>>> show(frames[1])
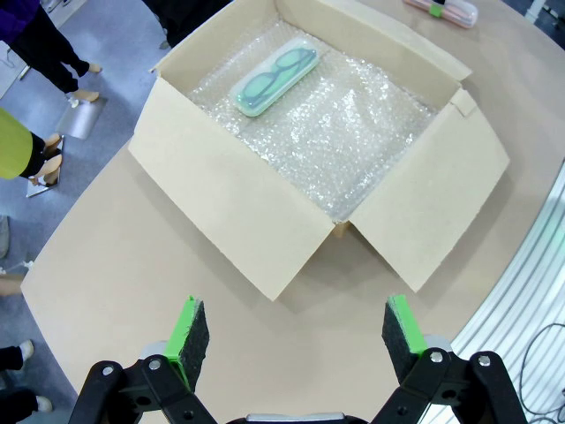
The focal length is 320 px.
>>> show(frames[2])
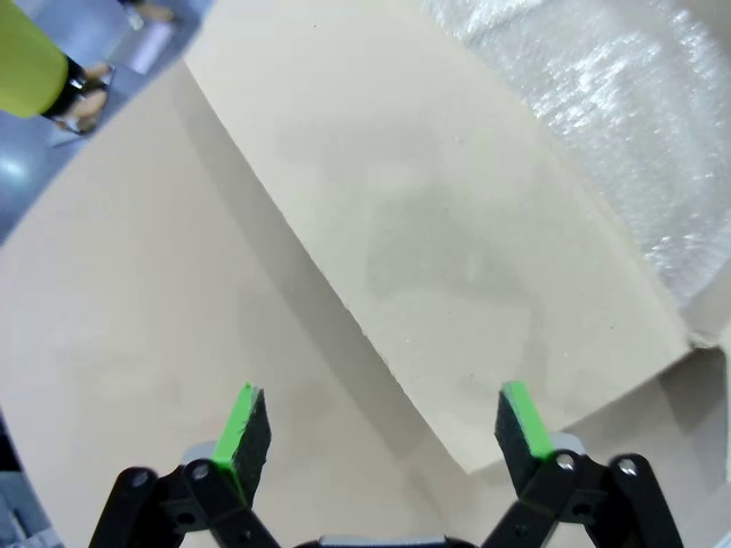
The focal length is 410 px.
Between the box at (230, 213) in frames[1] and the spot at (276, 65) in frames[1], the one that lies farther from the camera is the spot at (276, 65) in frames[1].
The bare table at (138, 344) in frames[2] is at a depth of 27.8 cm.
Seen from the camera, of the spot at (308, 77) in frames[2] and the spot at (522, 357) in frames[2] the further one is the spot at (308, 77) in frames[2].
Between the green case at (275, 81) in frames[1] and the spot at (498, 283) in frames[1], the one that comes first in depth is the spot at (498, 283) in frames[1].
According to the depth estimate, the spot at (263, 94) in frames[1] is 46.4 cm from the camera.
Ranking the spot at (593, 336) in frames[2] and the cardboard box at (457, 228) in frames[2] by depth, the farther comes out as the cardboard box at (457, 228) in frames[2].
